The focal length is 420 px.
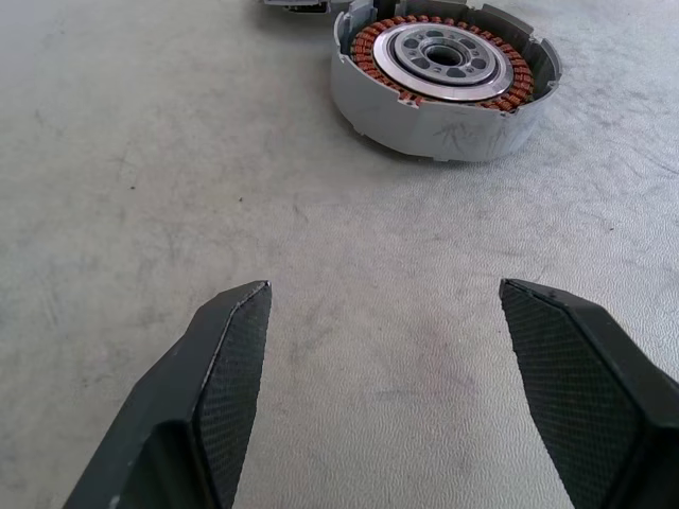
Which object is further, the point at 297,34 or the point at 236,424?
the point at 297,34

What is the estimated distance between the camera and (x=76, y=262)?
118 mm

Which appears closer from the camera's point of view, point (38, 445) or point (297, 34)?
point (38, 445)

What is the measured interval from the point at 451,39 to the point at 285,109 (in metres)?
0.078

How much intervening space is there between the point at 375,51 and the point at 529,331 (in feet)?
0.426

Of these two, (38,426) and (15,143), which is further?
(15,143)

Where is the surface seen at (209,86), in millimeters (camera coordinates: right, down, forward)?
(-54, -72, 173)

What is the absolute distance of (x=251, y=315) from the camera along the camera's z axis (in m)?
0.096

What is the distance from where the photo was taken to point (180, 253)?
0.124 meters

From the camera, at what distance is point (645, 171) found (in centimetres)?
16.8

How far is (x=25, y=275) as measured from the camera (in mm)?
114

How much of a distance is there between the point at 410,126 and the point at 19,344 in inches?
5.15

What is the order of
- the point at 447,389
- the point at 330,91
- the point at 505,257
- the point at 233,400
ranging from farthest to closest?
the point at 330,91 → the point at 505,257 → the point at 447,389 → the point at 233,400

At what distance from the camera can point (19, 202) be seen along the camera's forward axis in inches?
5.07

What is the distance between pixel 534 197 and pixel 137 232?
137 millimetres

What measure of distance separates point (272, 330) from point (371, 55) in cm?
12.1

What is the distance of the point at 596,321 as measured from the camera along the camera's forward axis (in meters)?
0.071

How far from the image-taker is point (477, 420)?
0.333 ft

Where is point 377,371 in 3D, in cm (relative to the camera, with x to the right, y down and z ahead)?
(0.9, 2.9, 10.7)

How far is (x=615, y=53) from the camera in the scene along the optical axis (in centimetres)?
22.6

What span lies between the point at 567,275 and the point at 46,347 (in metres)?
0.151

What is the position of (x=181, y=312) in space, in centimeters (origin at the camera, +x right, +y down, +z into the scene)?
(-4.3, 1.5, 11.2)

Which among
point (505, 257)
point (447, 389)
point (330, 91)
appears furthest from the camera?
point (330, 91)
